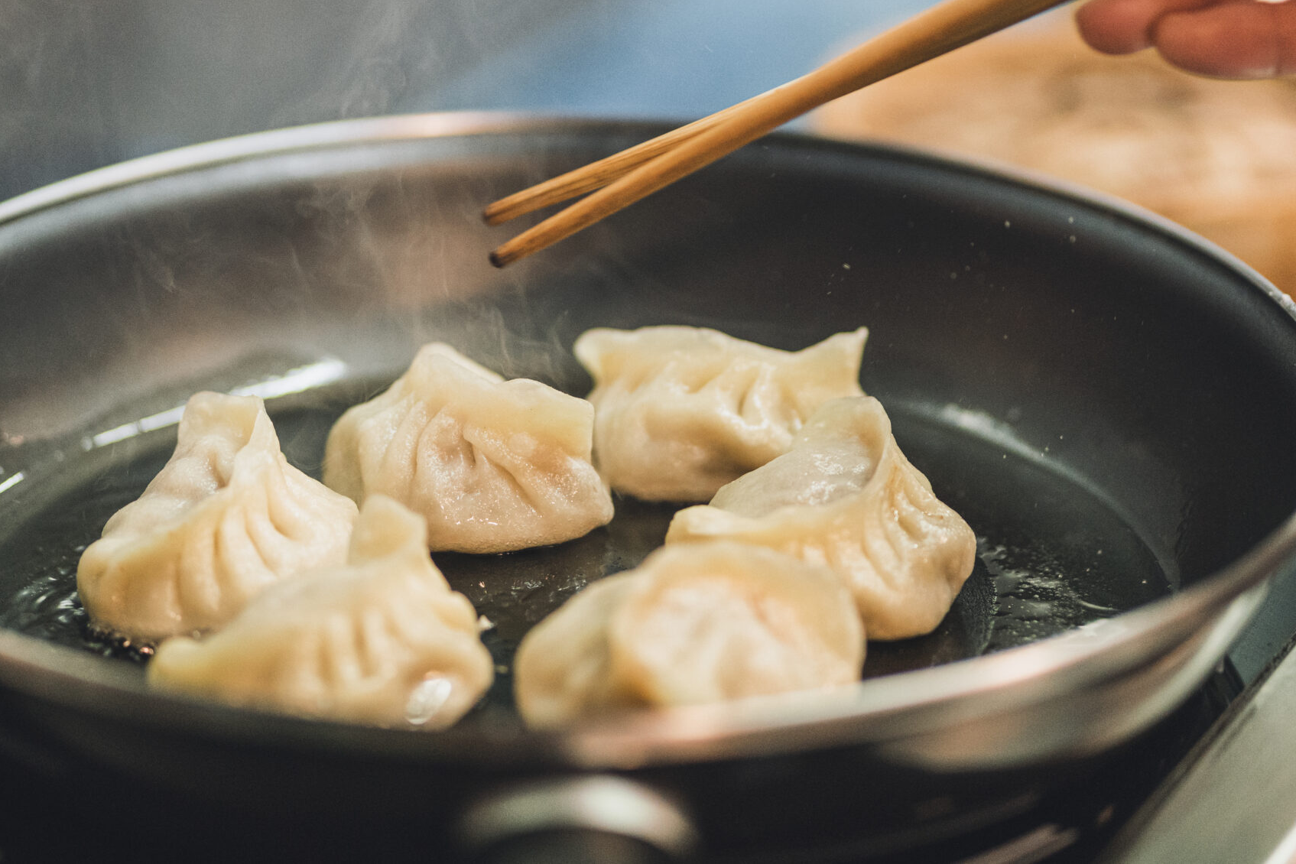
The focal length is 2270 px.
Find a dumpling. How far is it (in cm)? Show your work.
Pixel: (690, 634)
Edges: (518, 665), (854, 606)
Size in pixels = √((854 − 518)² + (665 − 606)²) = 341 px
Physical size ≈ 6.4 cm
Depth = focal length × physical size ÷ size in pixels = 2270 × 6.4 ÷ 341 = 42.6 cm
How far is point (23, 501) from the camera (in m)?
0.520
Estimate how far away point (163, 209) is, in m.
0.573
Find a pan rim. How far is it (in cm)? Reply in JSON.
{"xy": [599, 735], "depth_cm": 34.6}
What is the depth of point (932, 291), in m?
0.583
